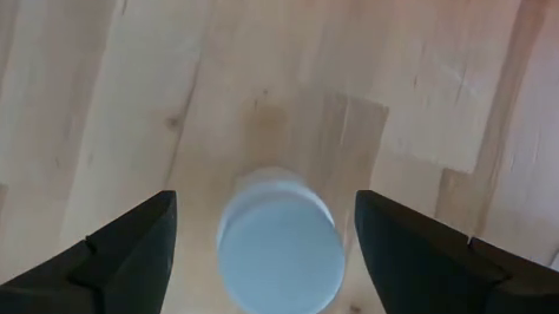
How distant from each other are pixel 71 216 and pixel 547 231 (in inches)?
8.63

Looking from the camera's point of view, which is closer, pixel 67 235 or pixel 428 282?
pixel 428 282

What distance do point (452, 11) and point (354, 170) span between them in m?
0.083

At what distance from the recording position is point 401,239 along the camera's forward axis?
0.086m

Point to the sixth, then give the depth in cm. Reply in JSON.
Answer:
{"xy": [278, 244], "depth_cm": 10.2}

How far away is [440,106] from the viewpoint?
0.592 ft

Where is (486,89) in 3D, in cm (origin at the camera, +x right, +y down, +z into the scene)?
(9.2, -3.1, 18.1)

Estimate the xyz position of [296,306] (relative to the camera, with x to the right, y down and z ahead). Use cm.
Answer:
(0.5, 4.3, 11.3)

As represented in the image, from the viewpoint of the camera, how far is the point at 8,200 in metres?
0.171

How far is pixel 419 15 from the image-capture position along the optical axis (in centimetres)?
17.7

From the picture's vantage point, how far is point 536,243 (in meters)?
0.186

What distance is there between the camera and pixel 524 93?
0.597 feet

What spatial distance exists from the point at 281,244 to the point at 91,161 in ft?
0.377

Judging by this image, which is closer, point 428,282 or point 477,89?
point 428,282

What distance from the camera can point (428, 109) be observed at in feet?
0.591

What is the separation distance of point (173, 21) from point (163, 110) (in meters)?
0.041

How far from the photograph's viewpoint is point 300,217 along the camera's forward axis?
4.00 inches

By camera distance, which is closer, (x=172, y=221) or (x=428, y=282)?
(x=428, y=282)
